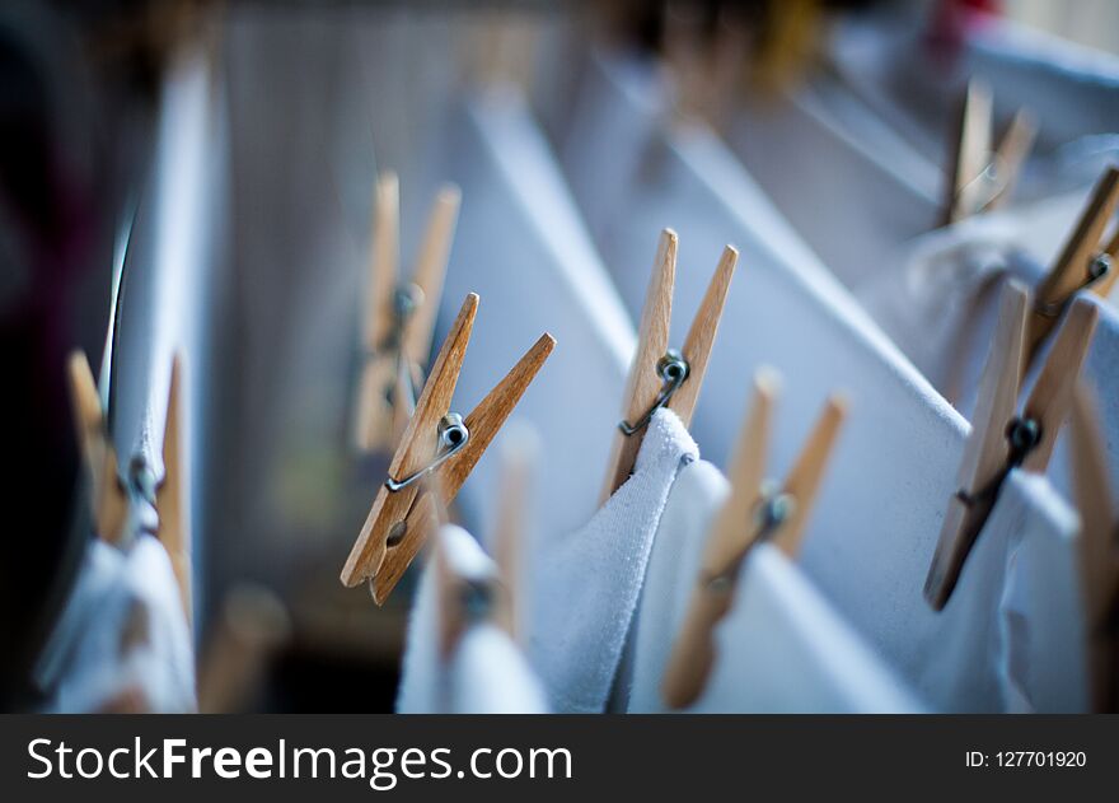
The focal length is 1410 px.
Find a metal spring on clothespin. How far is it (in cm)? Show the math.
Position in the image: (672, 384)
Opposite edges: (627, 437), (683, 355)
Apparent size = √((683 - 627)² + (437 - 355)²) = 99 px
Physical size ≈ 2.2 cm
Depth = focal length × physical size / apparent size = 1410 × 2.2 / 99 = 31.3 cm
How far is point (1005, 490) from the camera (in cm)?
29.8
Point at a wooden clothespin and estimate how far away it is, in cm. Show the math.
Position in the image: (748, 532)
Opposite edges: (669, 703), (837, 395)
Apparent size = √((837 - 669)² + (703 - 395)²) = 351 px
Physical size ≈ 7.4 cm
Depth = focal length × physical size / apparent size = 1410 × 7.4 / 351 = 29.7 cm
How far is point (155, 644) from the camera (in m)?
0.28
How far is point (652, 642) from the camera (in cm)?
32.5
